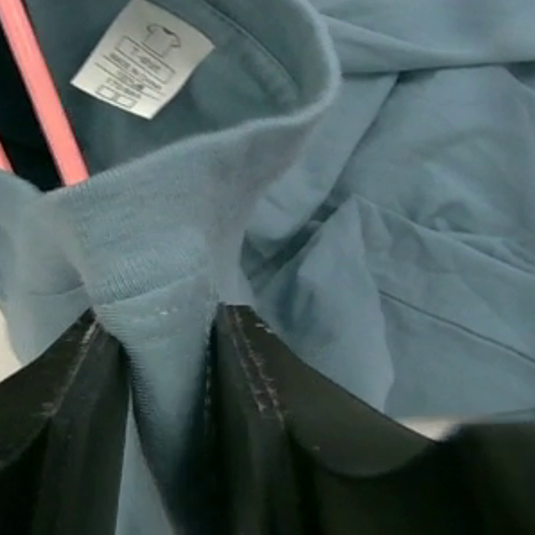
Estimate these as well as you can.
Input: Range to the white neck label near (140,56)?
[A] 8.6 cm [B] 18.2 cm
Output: B
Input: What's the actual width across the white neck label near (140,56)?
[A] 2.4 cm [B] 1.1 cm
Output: A
